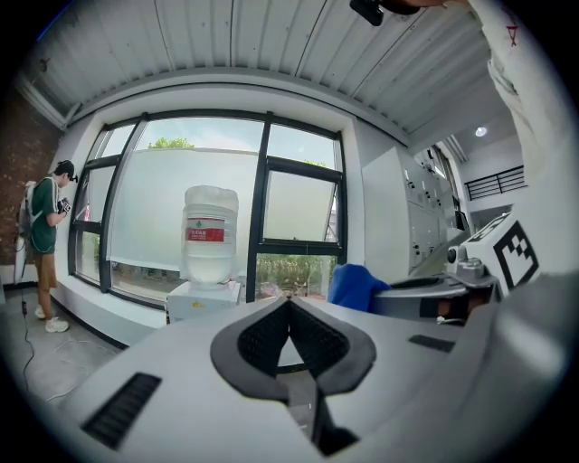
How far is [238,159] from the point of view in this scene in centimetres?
123.1

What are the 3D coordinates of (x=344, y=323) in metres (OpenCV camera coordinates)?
(0.030, 0.051, 0.064)

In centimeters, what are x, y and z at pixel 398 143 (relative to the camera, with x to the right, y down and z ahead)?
(162.0, -131.4, 150.6)

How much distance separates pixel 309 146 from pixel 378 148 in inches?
33.34

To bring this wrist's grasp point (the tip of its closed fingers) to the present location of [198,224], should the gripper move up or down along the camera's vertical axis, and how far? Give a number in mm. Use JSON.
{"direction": "up", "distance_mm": 80}

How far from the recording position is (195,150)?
1123 millimetres

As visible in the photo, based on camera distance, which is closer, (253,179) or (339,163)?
(253,179)

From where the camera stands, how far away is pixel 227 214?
23.09 inches

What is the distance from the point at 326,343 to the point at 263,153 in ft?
4.784

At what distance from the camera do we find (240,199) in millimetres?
1205

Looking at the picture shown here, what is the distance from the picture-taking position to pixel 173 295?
41.9 centimetres

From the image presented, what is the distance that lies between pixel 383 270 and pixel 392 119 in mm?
2114

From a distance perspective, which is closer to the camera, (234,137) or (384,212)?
(384,212)

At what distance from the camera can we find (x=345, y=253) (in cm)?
135.8

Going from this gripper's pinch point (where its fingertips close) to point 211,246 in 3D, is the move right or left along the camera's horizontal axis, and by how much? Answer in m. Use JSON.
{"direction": "left", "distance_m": 0.338}

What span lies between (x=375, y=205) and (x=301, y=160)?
0.914m

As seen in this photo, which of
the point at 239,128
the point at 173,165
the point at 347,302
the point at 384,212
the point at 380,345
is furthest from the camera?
the point at 239,128

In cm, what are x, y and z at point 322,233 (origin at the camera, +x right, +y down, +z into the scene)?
(36.5, 3.1, 150.5)

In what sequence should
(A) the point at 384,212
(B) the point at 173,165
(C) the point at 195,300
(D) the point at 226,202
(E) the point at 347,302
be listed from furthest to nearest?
(B) the point at 173,165
(A) the point at 384,212
(D) the point at 226,202
(C) the point at 195,300
(E) the point at 347,302

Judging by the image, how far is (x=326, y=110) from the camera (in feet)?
4.020

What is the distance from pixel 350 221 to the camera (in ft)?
4.434

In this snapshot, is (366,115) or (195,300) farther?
(366,115)

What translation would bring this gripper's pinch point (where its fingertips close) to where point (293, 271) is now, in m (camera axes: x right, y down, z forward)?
(0.028, 0.363, 1.245)

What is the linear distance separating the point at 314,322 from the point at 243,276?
1209 mm

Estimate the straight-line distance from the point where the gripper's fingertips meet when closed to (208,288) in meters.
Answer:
0.590

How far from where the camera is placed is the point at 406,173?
0.774 metres

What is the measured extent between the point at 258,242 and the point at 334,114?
1.667 m
